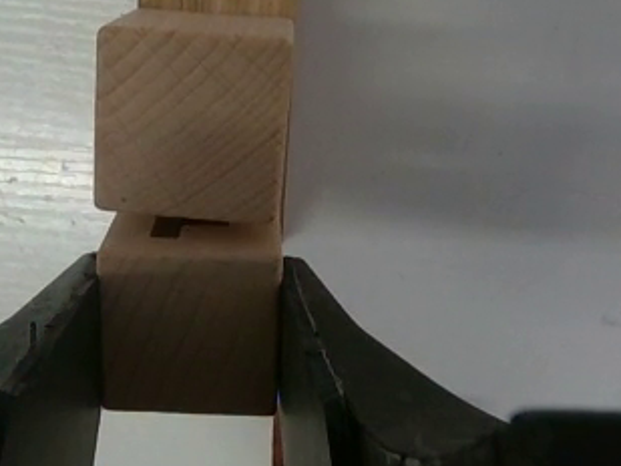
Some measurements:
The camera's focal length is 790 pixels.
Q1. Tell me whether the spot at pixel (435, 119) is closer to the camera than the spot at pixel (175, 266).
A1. No

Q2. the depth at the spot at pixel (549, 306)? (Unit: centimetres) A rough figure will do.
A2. The camera is 22 centimetres from the spot at pixel (549, 306).

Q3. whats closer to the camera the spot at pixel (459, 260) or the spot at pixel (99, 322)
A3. It's the spot at pixel (99, 322).

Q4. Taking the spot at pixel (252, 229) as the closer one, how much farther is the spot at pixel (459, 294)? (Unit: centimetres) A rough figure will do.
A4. By about 8 centimetres.

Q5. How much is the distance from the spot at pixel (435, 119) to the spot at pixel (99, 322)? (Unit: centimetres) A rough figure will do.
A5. Approximately 10 centimetres.

